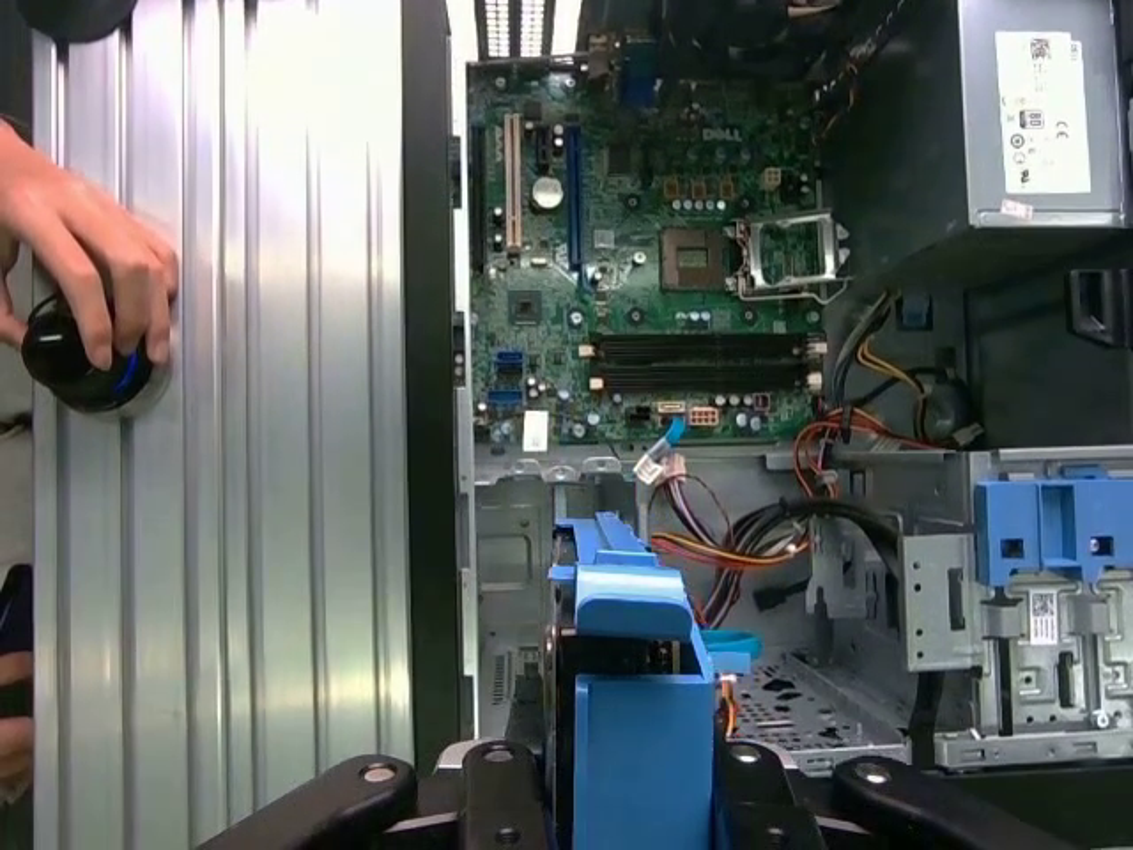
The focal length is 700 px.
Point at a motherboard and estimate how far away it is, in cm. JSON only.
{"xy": [643, 216], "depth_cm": 45.4}
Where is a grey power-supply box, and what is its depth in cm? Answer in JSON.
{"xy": [978, 158], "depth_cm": 32.5}
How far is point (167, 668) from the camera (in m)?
0.44
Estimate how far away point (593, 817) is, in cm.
10.3
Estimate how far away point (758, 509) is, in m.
0.47
